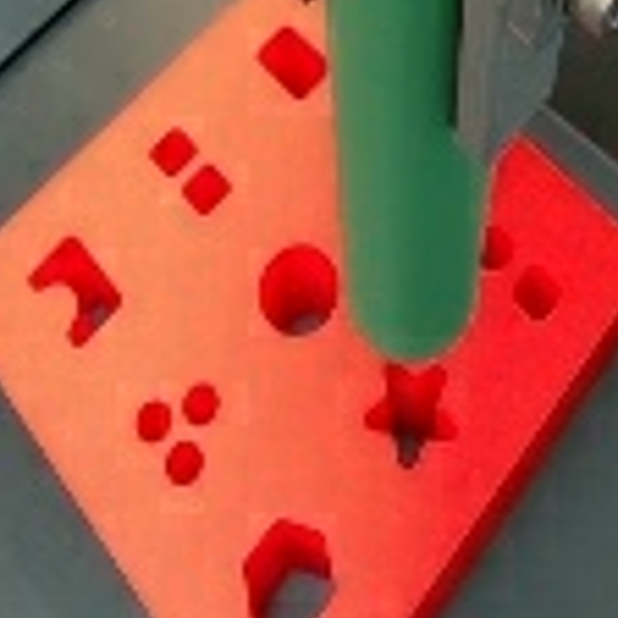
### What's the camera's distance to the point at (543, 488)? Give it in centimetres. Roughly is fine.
39 centimetres

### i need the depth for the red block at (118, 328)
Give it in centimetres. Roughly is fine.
38 centimetres

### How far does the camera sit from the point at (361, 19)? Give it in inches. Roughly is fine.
5 inches

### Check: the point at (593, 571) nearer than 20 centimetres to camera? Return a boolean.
false

